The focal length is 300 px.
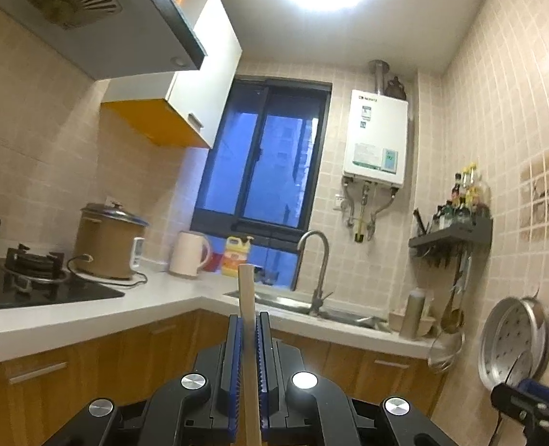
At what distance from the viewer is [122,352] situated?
617mm

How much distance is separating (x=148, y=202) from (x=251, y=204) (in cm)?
61.1

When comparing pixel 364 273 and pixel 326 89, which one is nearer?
pixel 364 273

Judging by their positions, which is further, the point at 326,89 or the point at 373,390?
the point at 326,89

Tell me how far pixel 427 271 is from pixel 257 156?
1195mm

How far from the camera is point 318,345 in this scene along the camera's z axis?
98.1cm

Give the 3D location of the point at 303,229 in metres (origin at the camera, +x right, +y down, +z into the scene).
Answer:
(0.165, 0.037, 1.683)

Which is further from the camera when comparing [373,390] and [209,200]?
[209,200]

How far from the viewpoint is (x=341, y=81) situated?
68.84 inches

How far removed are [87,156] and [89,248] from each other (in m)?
0.45

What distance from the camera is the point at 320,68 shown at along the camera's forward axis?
5.881ft

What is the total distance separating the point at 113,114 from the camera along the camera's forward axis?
114.8 centimetres

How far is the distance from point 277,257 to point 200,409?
1628 mm

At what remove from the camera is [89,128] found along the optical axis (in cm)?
102.5

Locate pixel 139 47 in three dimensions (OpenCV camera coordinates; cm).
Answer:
(-41.9, -58.6, 76.9)

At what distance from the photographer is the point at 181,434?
0.06m

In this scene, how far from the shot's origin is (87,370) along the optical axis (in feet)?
1.59

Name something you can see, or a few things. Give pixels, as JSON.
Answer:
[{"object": "chopstick", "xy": [252, 394]}]
